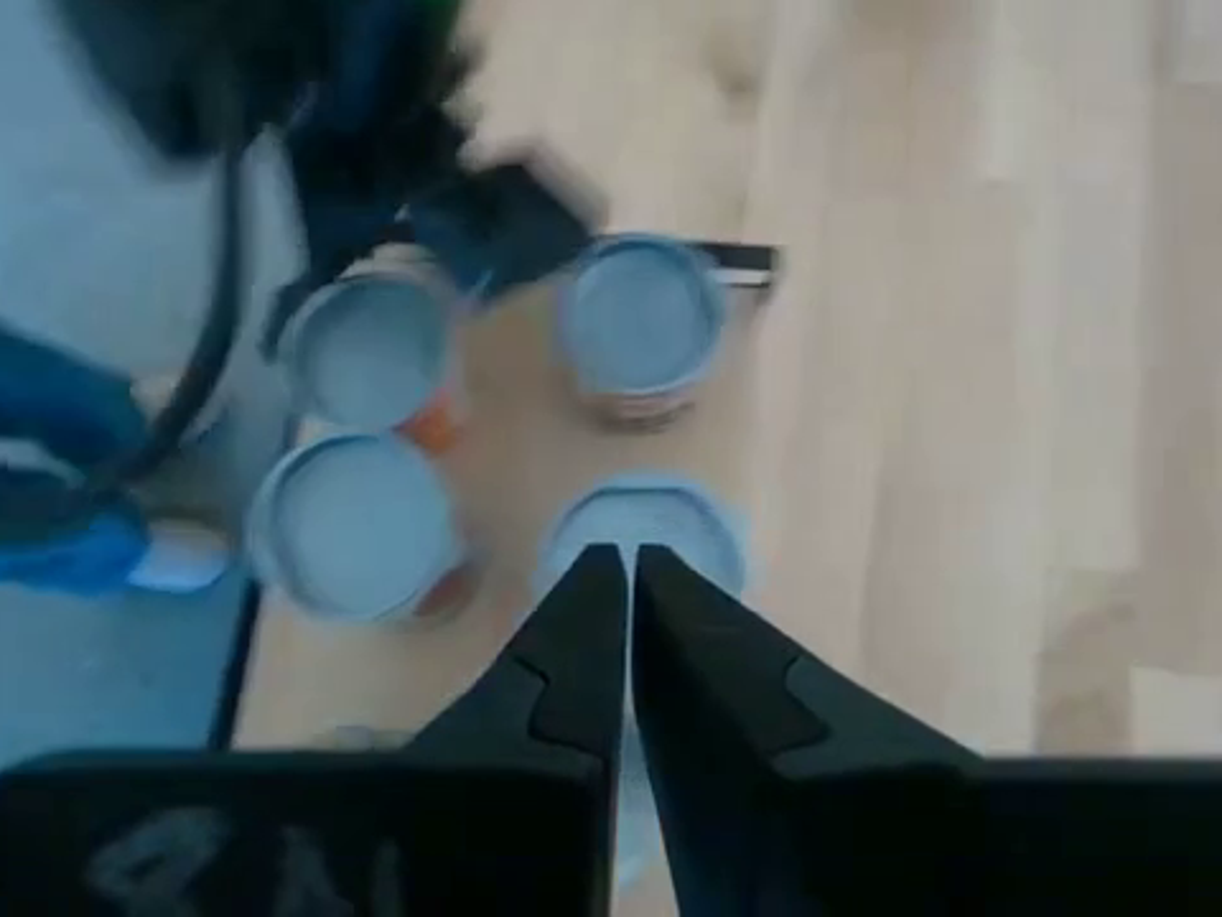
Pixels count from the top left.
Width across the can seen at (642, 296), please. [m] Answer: Approximately 0.061 metres.
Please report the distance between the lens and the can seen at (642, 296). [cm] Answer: It's 31.1 centimetres away.
